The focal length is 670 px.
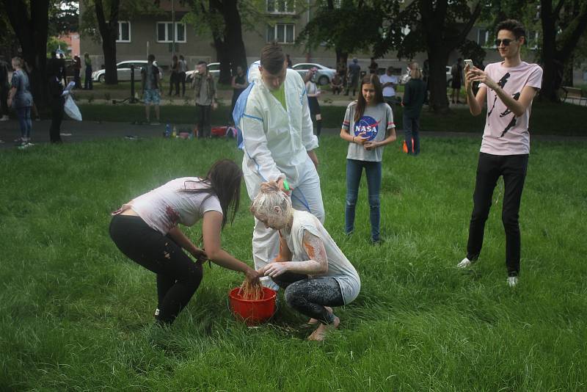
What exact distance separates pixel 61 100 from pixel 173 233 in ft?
36.3

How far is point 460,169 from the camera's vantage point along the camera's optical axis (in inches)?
469

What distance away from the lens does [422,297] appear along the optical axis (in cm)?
549

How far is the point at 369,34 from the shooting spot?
22156mm

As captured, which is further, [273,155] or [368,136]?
[368,136]

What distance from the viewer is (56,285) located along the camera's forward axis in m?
5.89

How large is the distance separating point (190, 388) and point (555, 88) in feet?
102

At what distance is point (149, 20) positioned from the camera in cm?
5634

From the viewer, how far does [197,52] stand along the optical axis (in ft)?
187

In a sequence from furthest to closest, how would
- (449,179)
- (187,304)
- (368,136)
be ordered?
(449,179) > (368,136) > (187,304)

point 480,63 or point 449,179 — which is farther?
point 480,63

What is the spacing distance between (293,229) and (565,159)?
35.5 feet

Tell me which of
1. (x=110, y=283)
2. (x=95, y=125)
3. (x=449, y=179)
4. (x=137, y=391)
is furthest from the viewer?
(x=95, y=125)

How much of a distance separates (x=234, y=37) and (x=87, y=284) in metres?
22.6

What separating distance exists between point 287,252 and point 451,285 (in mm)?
1757

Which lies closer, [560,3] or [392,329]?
[392,329]

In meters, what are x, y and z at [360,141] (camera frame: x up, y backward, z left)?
(0.58, -7.10, -0.71)

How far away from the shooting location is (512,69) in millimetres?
5750

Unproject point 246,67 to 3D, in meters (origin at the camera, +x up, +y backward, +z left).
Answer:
(4.92, -25.69, 1.81)

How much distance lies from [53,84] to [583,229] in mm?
11160

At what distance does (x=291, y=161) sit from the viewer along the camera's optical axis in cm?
550

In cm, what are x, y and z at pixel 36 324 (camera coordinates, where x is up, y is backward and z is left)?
(-92, -481, 184)

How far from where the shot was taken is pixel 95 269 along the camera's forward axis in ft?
20.8
